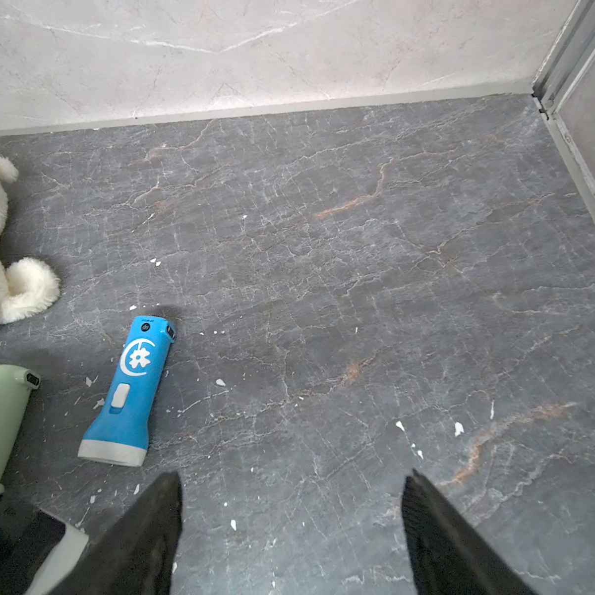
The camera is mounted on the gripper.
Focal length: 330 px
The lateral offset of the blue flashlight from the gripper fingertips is 5.3 inches left.
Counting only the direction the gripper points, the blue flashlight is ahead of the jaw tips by 5.8 inches.
